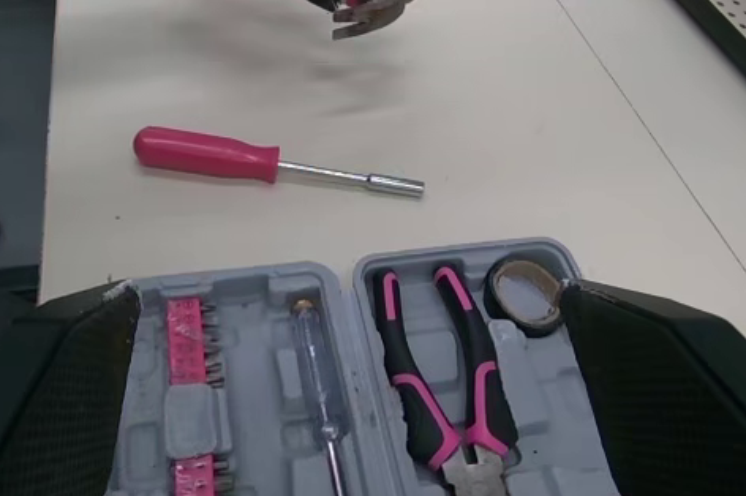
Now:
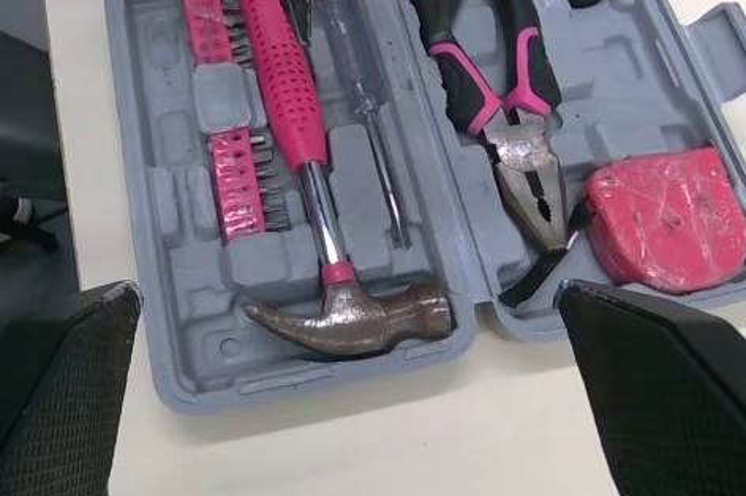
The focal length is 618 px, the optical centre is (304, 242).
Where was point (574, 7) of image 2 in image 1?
[529, 337]
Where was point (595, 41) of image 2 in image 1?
[549, 374]
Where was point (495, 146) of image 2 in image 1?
[453, 486]
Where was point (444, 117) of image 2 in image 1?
[404, 453]
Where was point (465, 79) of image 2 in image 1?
[425, 413]
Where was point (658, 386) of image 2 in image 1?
on the gripper
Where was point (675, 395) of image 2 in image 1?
on the gripper
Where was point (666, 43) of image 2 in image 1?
hidden
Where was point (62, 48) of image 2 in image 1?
hidden
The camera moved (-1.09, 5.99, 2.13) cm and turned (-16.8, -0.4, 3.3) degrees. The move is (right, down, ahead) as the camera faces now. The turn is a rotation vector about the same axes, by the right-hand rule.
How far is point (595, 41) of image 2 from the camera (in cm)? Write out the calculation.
Same point in image 1: (549, 374)
Lens distortion: small
With the camera's turn undone = (549, 374) rotated by (16.8, 0.4, -3.3) degrees = (552, 177)
Parallax in y = 177 − 41 = 136 px
Pixels from centre = 177 − 242 = -65 px
Depth = (focal length × move down − pixels from centre × move ahead) / parallax = (618 × 5.99 − (-65) × 2.13) / 136 = (3701.82 − (-138.45)) / 136 = 3840.27 / 136 = 28.2 cm
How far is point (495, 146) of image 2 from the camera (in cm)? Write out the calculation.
Same point in image 1: (453, 486)
Lens distortion: small
With the camera's turn undone = (453, 486) rotated by (16.8, 0.4, -3.3) degrees = (456, 285)
Parallax in y = 285 − 146 = 139 px
Pixels from centre = 285 − 242 = 43 px
Depth = (focal length × move down − pixels from centre × move ahead) / parallax = (618 × 5.99 − 43 × 2.13) / 139 = (3701.82 − 91.59) / 139 = 3610.23 / 139 = 26.0 cm
